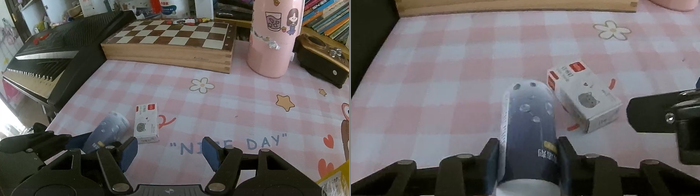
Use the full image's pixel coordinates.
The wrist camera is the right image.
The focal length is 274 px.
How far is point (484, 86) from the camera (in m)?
0.214
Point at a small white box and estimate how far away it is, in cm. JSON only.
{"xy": [584, 100], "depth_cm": 18.1}
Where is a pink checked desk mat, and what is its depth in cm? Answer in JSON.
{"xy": [464, 60], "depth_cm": 23.7}
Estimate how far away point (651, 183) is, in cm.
7.6
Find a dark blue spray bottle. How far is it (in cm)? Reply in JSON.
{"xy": [530, 126], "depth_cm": 13.8}
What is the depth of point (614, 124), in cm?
18.5
